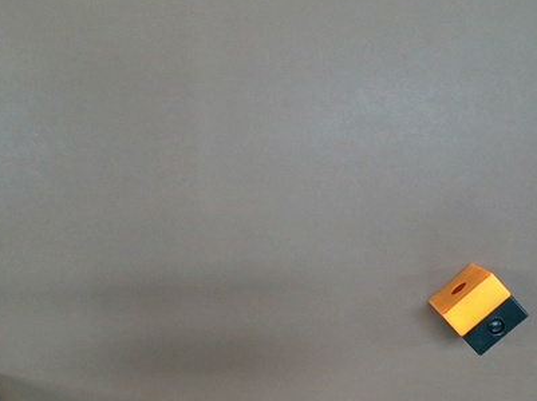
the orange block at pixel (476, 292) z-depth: 0.569 meters
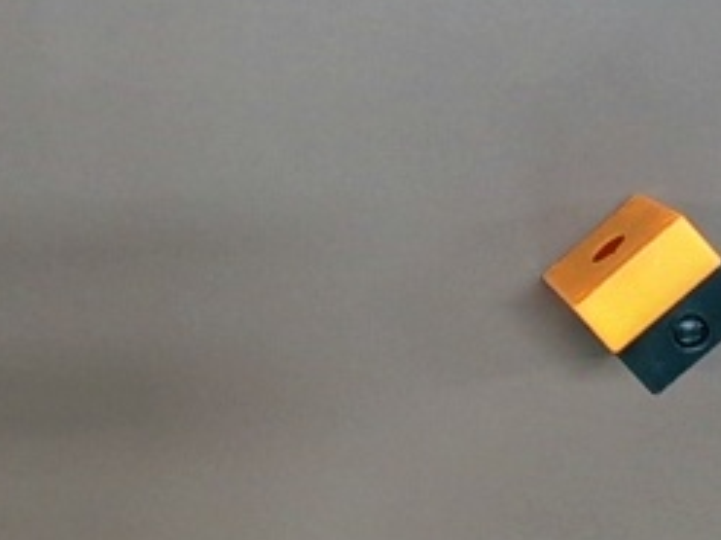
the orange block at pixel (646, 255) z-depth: 0.568 meters
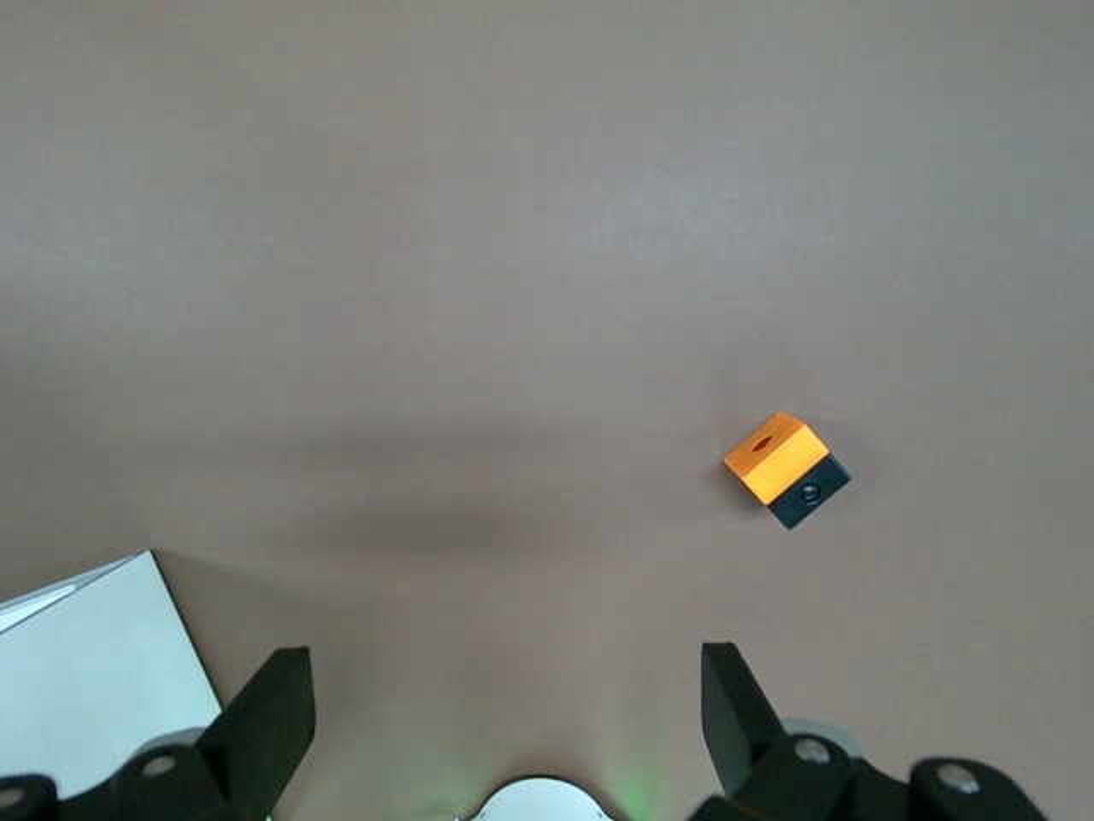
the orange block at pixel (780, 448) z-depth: 0.568 meters
